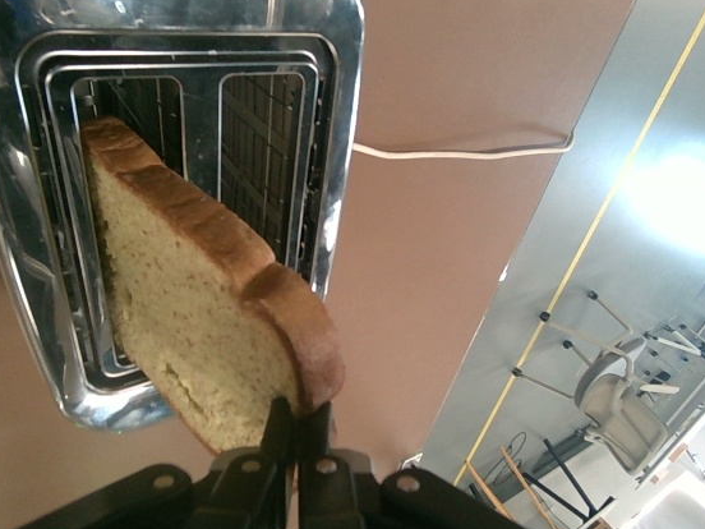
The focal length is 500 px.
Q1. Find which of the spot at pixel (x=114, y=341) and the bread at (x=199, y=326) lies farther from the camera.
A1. the spot at pixel (x=114, y=341)

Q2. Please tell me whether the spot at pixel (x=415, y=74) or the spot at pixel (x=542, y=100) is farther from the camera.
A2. the spot at pixel (x=542, y=100)

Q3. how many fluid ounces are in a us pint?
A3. there are 16 us fluid ounces in a us pint.

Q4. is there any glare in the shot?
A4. yes, there's a bright washed-out patch of light on the grey floor.

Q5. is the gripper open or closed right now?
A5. it's closed on the corner of the bread slice.

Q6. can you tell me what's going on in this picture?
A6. a black gripper is holding a slice of bread at one slot of a shiny metal toaster on a brown surface, with a grey floor and a chair in the background.

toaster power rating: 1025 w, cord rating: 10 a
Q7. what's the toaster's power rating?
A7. the toaster is rated at 1025 w.

